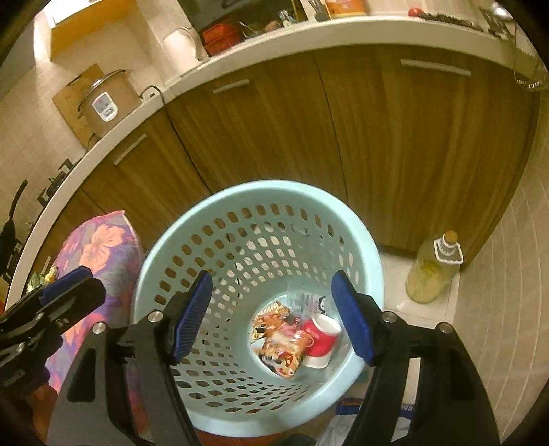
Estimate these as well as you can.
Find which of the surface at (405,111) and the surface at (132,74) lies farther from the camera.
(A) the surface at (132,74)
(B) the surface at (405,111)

A

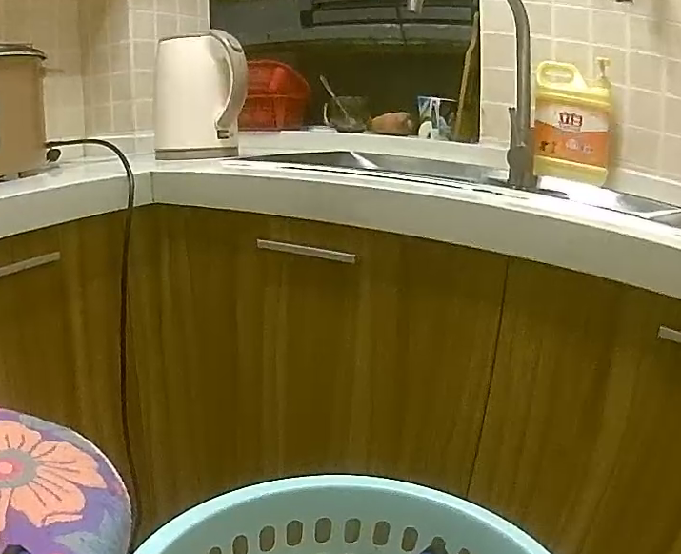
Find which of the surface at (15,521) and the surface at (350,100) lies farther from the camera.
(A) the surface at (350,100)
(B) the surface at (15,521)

A

